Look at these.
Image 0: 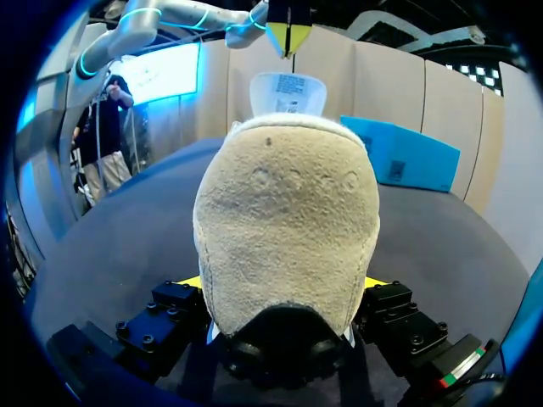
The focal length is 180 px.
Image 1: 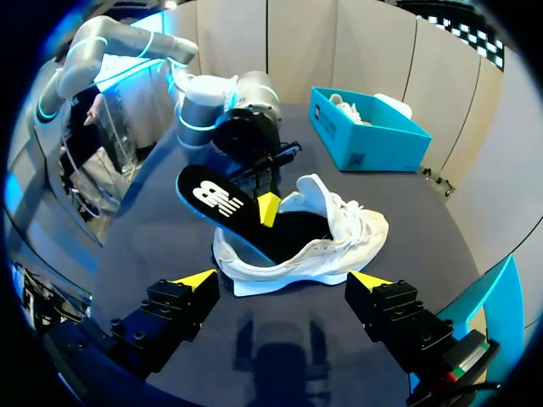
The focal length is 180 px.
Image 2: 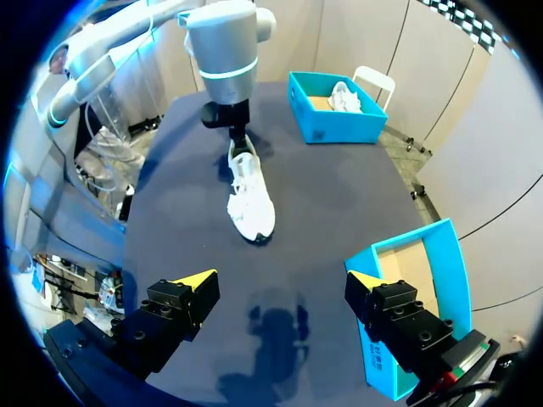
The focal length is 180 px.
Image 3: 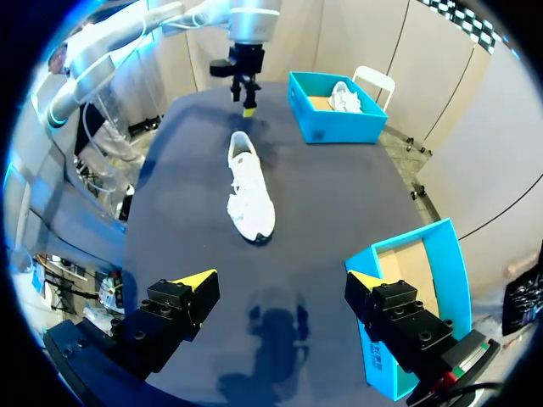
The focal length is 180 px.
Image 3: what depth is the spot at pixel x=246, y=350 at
That's 306 mm.
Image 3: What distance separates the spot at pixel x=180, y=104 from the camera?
Maybe 737 mm.
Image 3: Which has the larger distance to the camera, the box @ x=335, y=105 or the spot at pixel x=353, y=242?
It would be the box @ x=335, y=105.
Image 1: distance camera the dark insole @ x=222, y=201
About 170 mm.
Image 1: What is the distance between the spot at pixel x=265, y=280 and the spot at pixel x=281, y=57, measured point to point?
They're about 1677 mm apart.
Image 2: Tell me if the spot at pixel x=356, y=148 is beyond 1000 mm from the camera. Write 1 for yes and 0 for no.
0
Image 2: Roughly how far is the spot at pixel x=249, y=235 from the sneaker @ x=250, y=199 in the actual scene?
79 mm
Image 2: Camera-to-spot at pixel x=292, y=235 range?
Estimated at 443 mm.
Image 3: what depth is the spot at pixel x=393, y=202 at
Roughly 505 mm.
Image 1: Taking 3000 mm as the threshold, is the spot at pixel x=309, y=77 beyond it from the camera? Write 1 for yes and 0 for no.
0
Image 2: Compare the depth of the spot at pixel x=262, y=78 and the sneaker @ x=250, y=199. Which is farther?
Looks like the spot at pixel x=262, y=78.
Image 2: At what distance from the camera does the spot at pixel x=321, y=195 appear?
Somewhere near 500 mm.
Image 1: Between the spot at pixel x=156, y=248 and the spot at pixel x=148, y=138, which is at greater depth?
That's the spot at pixel x=148, y=138.
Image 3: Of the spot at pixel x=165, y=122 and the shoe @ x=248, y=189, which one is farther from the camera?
It's the spot at pixel x=165, y=122.
